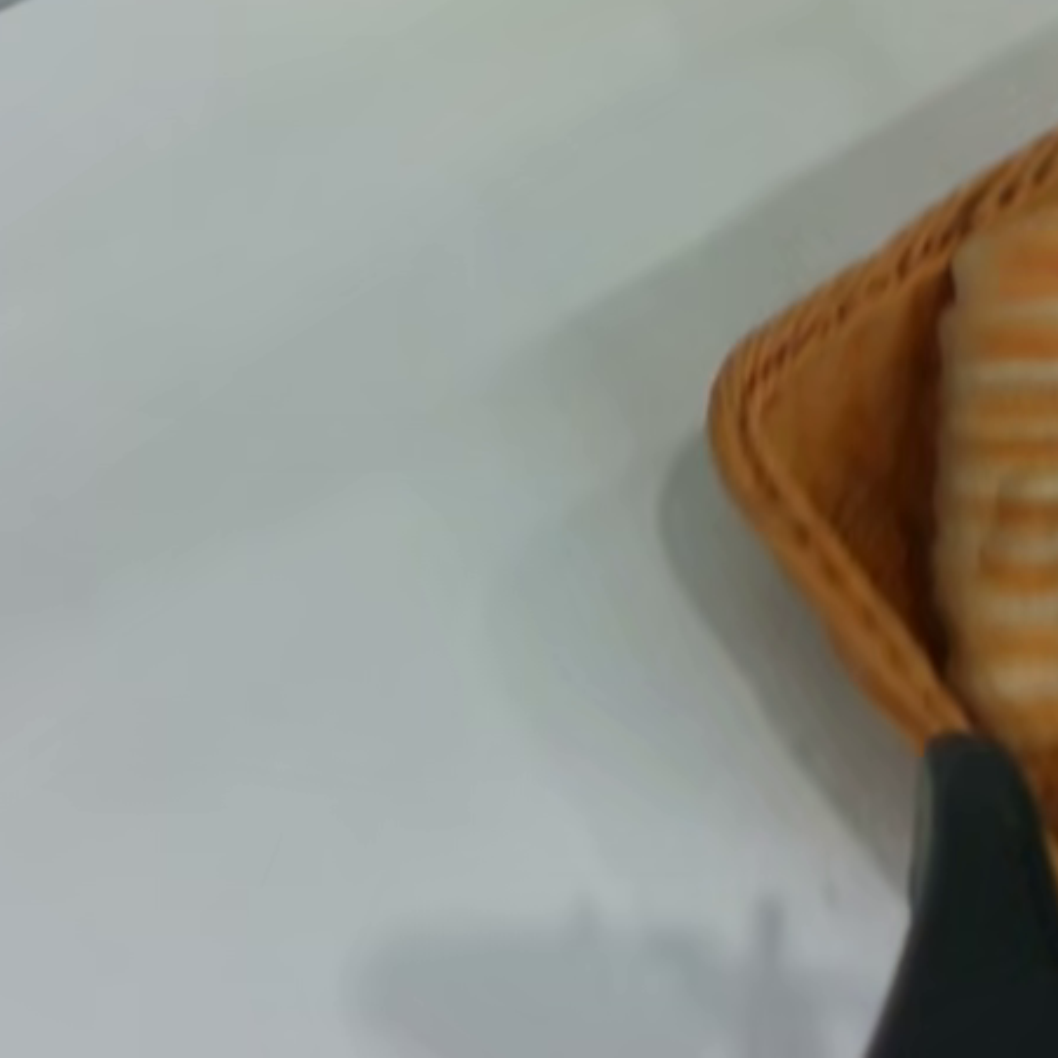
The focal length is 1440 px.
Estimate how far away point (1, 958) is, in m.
0.399
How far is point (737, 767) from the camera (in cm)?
43.3
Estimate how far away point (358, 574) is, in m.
0.440
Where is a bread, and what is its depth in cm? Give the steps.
Position in the image: (1052, 483)
Edge pixels: (1045, 210), (1049, 744)
Size in the image = sqrt((1049 - 1045)**2 + (744 - 210)**2) = 534 px
Actual size ~ 14.7 cm
Depth = focal length * actual size / size in the image = 1440 * 14.7 / 534 = 39.6 cm
